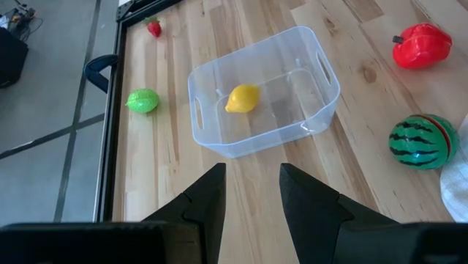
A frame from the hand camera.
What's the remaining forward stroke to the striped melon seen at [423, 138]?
around 13.5 cm
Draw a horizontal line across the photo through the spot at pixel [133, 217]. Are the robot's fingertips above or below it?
above
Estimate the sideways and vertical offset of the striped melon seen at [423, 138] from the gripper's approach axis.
right: 18.7 cm / down: 3.4 cm
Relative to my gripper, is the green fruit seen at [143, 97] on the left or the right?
left
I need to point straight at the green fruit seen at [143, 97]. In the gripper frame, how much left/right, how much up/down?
left: 18.7 cm / down: 3.3 cm
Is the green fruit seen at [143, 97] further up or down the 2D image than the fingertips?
up
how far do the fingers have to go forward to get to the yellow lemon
around 27.8 cm
